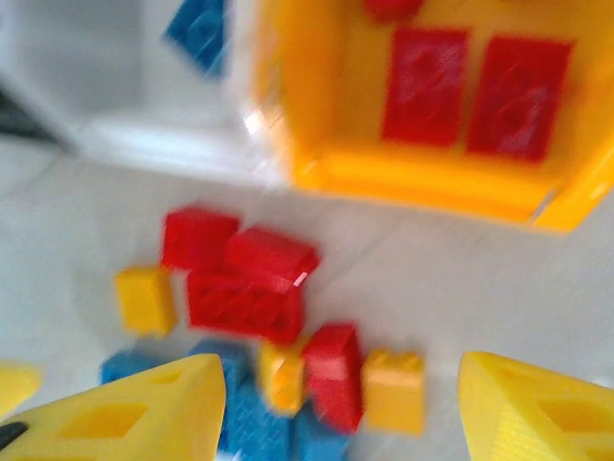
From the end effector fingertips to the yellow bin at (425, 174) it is 10.1 cm.
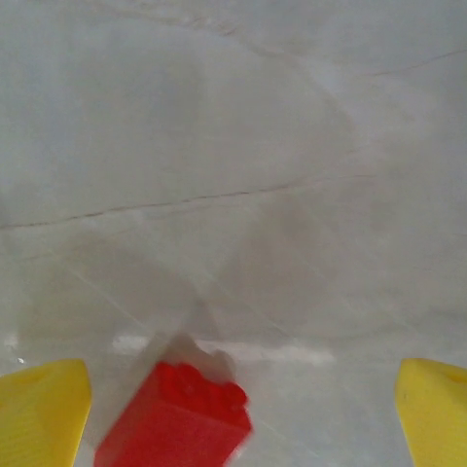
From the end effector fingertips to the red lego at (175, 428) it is 2.8 cm.
